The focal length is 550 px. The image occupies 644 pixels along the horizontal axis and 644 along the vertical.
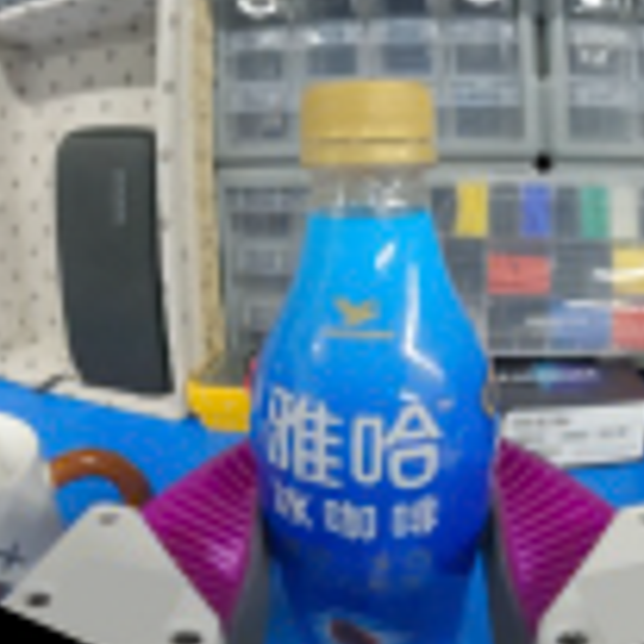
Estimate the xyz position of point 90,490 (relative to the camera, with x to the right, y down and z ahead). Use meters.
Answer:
(-0.150, 0.115, 0.322)

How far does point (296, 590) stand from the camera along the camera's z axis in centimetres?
12.0

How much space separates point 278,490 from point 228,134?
0.397m

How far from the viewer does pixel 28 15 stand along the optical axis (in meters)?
0.371

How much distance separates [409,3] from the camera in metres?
0.380

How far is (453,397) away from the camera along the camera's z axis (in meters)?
0.100

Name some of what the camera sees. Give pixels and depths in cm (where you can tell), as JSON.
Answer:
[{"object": "white mesh box", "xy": [21, 215]}, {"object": "blue bottle", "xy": [372, 447], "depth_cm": 9.8}]

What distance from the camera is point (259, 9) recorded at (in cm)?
41.0

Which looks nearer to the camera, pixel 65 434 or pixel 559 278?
pixel 559 278

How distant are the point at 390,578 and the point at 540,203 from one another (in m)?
0.325

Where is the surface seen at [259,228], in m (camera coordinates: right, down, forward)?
(-0.055, -0.080, 0.468)

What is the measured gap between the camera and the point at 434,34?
0.384 m

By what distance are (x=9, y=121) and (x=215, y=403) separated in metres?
0.354

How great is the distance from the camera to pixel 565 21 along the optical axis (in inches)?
13.81

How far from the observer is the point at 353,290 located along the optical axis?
0.328 feet

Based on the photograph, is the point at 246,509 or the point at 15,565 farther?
the point at 15,565

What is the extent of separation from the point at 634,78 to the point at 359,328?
39.9cm
